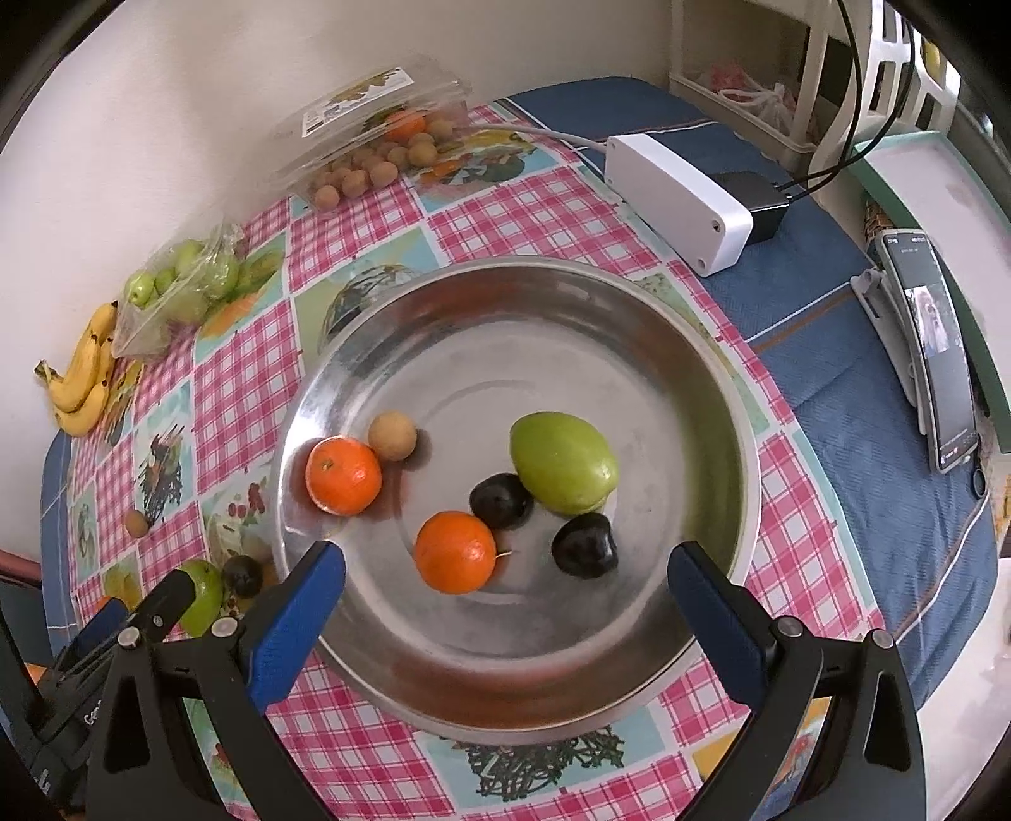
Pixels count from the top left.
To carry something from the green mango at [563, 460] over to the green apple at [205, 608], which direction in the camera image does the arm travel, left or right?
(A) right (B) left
(B)
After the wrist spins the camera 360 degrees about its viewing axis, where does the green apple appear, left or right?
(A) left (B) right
(A)
